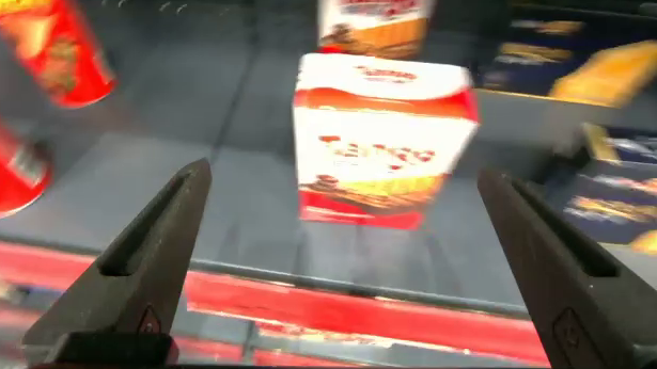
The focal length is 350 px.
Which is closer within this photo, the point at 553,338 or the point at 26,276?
the point at 553,338

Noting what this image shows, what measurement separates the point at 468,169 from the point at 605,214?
11.9 centimetres

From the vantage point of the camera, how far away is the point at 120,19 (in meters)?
0.43

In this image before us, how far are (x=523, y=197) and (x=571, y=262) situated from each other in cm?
2.8

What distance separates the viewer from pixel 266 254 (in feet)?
0.98

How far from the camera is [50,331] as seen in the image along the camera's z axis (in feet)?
0.20

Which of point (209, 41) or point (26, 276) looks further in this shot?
point (209, 41)

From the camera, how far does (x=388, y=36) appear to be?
41.5cm

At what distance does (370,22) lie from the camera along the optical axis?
0.40 m

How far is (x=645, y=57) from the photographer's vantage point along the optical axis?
0.39 meters

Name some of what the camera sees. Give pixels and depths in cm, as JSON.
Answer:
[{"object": "wafer box", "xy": [382, 140], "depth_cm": 22.3}]

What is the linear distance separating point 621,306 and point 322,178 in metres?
0.20

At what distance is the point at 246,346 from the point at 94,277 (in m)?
0.63

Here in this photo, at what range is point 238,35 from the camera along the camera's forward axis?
45.0cm

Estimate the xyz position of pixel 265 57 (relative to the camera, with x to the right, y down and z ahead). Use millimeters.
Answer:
(-83, -168, 455)

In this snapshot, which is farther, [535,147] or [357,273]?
[535,147]

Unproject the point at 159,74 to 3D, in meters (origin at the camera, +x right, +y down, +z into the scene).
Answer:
(-0.208, -0.137, 0.425)

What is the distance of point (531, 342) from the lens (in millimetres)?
281
